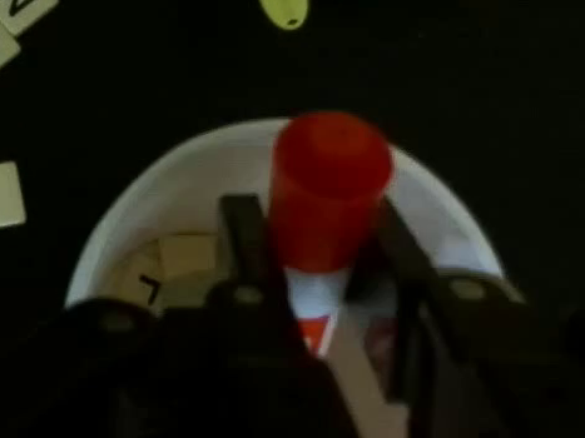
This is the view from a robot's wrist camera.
Compute the depth difference, the spot at (563,189) minus the spot at (25,168). (in cm) Tell me briefly. by 5.4 cm
How much larger is the depth of the spot at (581,275) than that of the spot at (4,128)? (in cm) Answer in a sentence. I'd say 5.4 cm.
Which is the far one, the spot at (261,327) or the spot at (83,175)? Answer in a sentence. It's the spot at (83,175).
How far off is the spot at (332,382) from whoever took this picture? (in cm) Tell me briefly. Somewhere near 10.5 cm.
Based on this photo, what's the distance between the spot at (332,382) and the spot at (563,189)? (in cm) Tell me briefly. roughly 23.3 cm
